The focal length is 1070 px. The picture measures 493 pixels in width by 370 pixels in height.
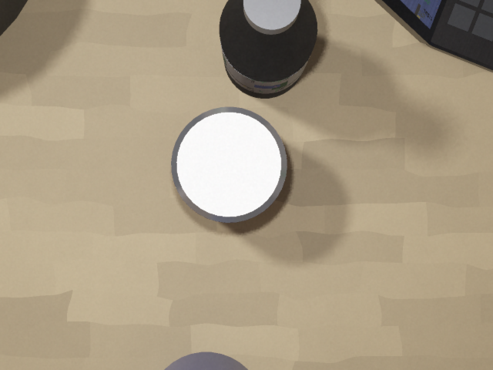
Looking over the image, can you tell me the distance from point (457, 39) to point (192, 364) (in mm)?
300

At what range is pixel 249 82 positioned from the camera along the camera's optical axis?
69.4 cm

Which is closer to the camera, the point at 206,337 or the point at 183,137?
the point at 183,137

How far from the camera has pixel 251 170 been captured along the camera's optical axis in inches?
26.57

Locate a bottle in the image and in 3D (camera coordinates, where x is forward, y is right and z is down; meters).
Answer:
[266, 44], at (0.604, 0.012, -0.080)

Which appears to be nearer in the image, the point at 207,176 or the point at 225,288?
the point at 207,176

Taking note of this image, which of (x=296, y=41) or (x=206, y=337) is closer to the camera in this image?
(x=296, y=41)

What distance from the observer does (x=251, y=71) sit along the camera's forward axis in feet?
2.109

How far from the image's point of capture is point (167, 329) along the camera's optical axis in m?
0.784

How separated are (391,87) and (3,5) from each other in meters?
0.284

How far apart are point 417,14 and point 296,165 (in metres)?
0.139

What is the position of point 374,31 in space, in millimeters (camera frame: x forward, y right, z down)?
(786, 95, -113)

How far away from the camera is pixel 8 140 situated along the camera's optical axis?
2.576 feet

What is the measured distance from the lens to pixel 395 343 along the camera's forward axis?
0.784 metres

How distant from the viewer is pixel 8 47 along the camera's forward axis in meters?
0.786

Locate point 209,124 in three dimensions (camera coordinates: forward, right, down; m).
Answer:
(0.675, -0.023, -0.038)

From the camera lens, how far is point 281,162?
675 millimetres

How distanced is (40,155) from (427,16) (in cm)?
29.8
